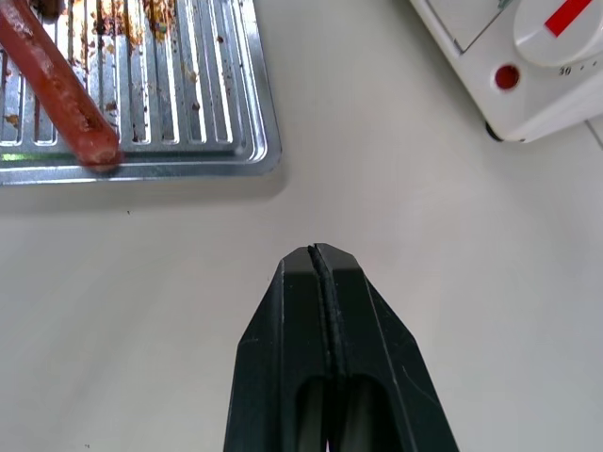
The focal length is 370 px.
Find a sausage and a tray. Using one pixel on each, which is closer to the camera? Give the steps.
Sausage: pixel (87, 132), depth ≈ 15.3 cm
Tray: pixel (172, 70), depth ≈ 19.6 cm
Comparison: 15.3 < 19.6
Closer to the camera: sausage
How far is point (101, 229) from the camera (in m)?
0.17
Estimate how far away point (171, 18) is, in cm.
20.5
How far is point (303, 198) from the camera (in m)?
0.20
